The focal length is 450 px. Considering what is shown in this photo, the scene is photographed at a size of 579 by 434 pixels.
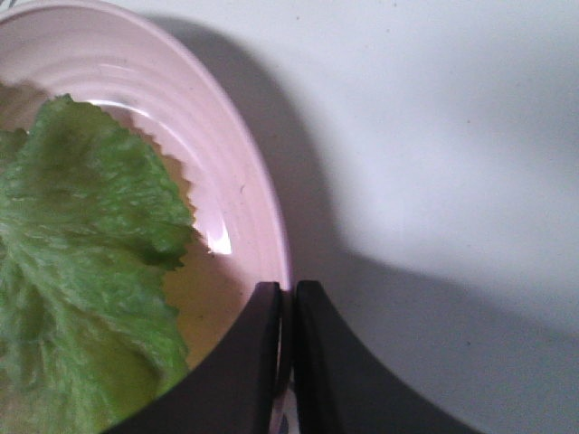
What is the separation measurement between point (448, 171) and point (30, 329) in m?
0.15

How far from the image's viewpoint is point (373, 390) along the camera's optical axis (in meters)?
0.07

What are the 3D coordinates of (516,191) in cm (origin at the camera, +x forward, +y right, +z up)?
(13.5, 6.8, 0.4)

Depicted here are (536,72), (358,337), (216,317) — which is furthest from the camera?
(216,317)

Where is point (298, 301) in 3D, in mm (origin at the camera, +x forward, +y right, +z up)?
(108, 2, -24)

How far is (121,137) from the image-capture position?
161mm

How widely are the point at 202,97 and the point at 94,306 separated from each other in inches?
3.00

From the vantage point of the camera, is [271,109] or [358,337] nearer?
[358,337]

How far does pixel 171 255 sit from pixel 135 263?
0.039ft

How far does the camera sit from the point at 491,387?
0.14 metres

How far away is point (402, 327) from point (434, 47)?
91 mm

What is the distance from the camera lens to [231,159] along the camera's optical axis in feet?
0.47

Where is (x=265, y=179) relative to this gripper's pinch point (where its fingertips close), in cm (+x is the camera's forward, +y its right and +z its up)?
(1.4, -0.7, 3.7)

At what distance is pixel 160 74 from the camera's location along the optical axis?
14.9cm

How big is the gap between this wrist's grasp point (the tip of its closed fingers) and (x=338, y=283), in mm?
37

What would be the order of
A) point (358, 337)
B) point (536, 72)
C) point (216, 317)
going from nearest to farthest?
point (358, 337) < point (536, 72) < point (216, 317)

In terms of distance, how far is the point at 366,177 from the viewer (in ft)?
0.49

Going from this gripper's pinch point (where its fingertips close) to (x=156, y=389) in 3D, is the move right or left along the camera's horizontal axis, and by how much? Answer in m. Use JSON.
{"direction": "left", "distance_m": 0.040}

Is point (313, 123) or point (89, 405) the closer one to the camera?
point (89, 405)

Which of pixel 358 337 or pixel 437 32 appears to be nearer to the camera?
pixel 358 337

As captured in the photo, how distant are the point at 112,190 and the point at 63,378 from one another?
0.208ft

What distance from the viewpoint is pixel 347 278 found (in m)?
0.15

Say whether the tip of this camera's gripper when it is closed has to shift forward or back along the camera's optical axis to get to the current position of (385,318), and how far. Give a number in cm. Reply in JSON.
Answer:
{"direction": "forward", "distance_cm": 2.7}

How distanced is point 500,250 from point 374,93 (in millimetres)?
63

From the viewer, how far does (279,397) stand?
0.356 feet

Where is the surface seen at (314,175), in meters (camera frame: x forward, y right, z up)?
(0.158, 0.009, 0.010)

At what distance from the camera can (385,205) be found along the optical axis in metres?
0.15
